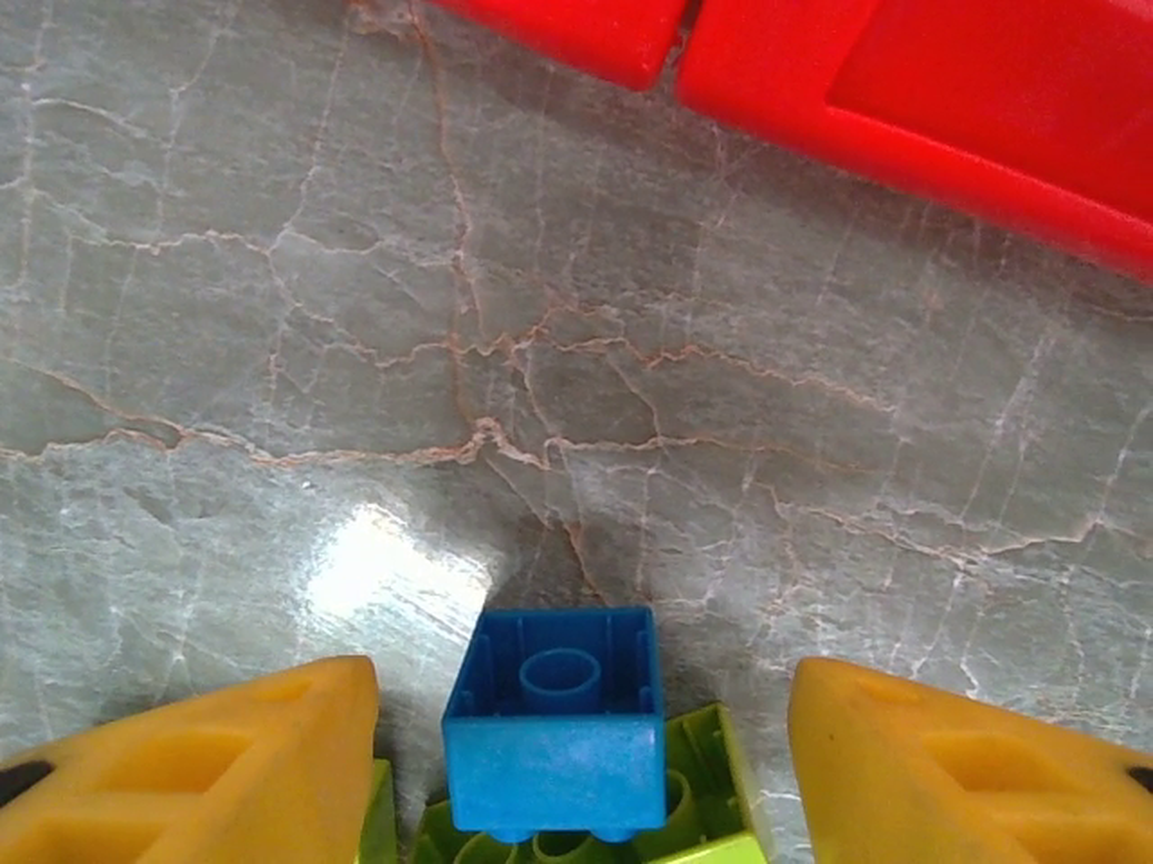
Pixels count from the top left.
The span of the blue lego from edge to edge is 3 cm.
